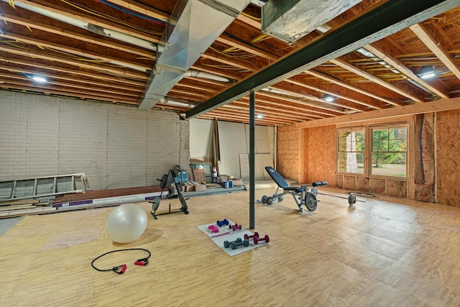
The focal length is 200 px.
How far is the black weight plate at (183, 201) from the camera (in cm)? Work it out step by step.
Edge pixels: (181, 192), (185, 210)
Actual size: about 40.0 cm
Size in the image = sqrt((185 - 181)^2 + (210 - 192)^2) = 18 px
Depth = focal length * actual size / size in the image = 200 * 40.0 / 18 = 444.4 cm
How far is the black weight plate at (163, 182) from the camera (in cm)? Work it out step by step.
Edge pixels: (165, 173), (161, 189)
Actual size: about 34.4 cm
Size in the image = sqrt((165 - 161)^2 + (189 - 173)^2) = 16 px
Depth = focal length * actual size / size in the image = 200 * 34.4 / 16 = 430.0 cm
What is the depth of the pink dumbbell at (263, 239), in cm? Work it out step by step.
Edge pixels: (252, 240), (269, 239)
Actual size: about 23.9 cm
Size in the image = sqrt((269 - 252)^2 + (240 - 239)^2) = 17 px
Depth = focal length * actual size / size in the image = 200 * 23.9 / 17 = 281.2 cm
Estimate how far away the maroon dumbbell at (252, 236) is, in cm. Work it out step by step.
Edge pixels: (243, 236), (258, 235)
Actual size: about 21.6 cm
Size in the image = sqrt((258 - 243)^2 + (236 - 235)^2) = 15 px
Depth = focal length * actual size / size in the image = 200 * 21.6 / 15 = 288.0 cm
